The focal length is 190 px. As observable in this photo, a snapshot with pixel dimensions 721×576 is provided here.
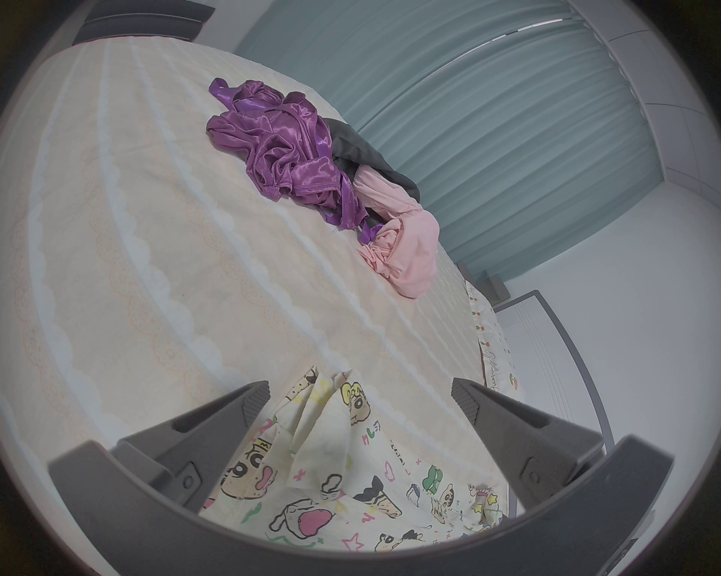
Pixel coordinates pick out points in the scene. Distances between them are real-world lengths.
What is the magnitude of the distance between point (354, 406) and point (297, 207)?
0.237 metres

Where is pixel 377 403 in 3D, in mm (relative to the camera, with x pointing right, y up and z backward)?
(20, -126, -193)

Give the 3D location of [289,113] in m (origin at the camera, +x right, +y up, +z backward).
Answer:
(-0.106, 0.265, -0.223)

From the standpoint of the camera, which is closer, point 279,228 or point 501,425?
point 501,425

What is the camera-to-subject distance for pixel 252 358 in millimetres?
125

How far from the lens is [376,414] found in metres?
0.184

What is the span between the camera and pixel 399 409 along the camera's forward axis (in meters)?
0.212

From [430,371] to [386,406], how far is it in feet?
0.468

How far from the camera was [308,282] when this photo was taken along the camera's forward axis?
0.199 meters

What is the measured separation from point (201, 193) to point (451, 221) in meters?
1.512

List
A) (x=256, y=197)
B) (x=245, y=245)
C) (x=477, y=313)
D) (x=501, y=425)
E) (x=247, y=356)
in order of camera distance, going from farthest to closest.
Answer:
1. (x=477, y=313)
2. (x=256, y=197)
3. (x=245, y=245)
4. (x=247, y=356)
5. (x=501, y=425)

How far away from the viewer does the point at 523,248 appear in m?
1.249

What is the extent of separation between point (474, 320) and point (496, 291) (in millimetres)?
705

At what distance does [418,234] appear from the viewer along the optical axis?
0.291 meters

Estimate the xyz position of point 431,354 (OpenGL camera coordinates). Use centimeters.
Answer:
(13.5, -12.5, -34.0)

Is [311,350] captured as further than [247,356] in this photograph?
Yes

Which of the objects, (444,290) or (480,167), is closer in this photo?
(444,290)

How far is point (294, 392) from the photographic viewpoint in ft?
0.444

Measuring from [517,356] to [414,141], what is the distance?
1490mm

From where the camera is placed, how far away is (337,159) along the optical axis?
28.6cm

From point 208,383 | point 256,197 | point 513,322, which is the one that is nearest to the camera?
point 208,383

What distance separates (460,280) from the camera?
1073 mm

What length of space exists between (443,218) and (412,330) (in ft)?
4.247
